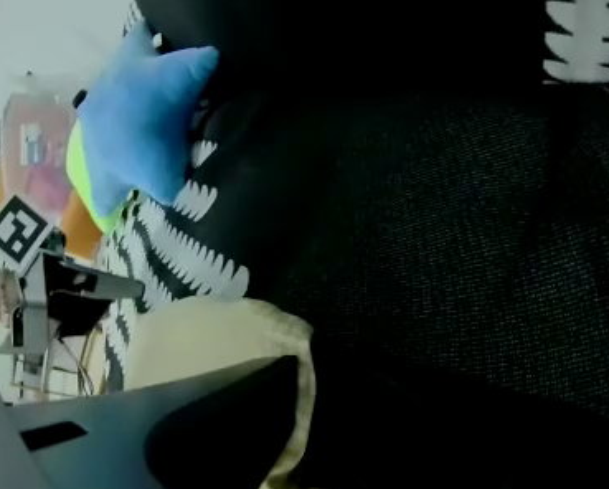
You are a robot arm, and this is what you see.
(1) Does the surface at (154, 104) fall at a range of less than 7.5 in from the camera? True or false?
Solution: false
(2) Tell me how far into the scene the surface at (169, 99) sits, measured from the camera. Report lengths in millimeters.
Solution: 290 mm
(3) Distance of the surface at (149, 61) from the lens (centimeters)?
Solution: 25.4 cm
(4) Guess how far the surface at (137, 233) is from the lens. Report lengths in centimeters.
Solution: 37.6 cm
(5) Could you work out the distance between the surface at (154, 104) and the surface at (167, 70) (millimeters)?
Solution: 48 mm
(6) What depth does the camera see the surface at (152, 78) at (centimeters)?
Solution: 26.3 cm
